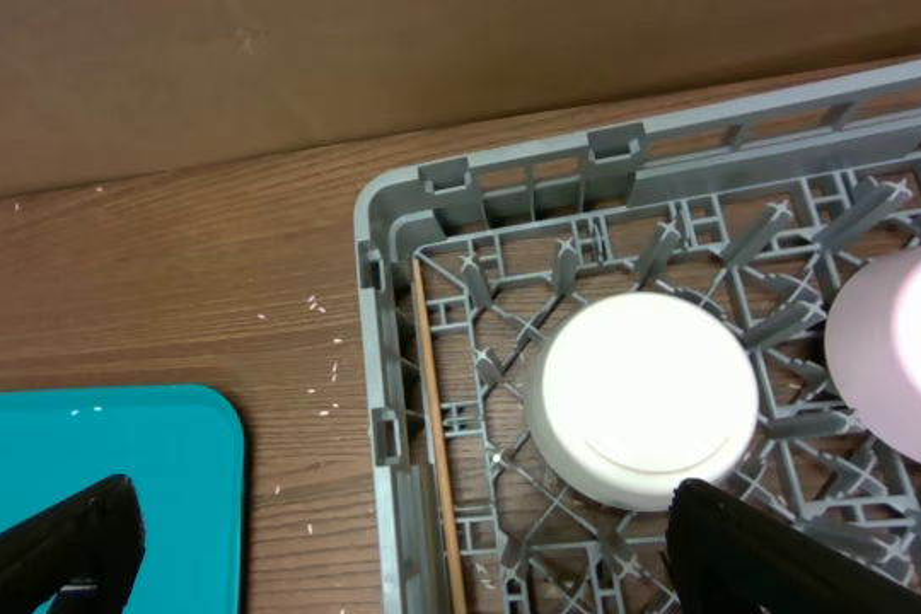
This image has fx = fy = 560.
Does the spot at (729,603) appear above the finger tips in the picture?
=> No.
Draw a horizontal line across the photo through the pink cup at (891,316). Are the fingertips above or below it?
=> In the photo, the fingertips are below the pink cup at (891,316).
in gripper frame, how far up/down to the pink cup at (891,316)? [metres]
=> Move 0.038 m down.
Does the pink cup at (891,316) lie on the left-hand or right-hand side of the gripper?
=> Easy: right.
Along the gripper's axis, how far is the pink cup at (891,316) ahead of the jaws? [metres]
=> About 0.157 m along the axis.
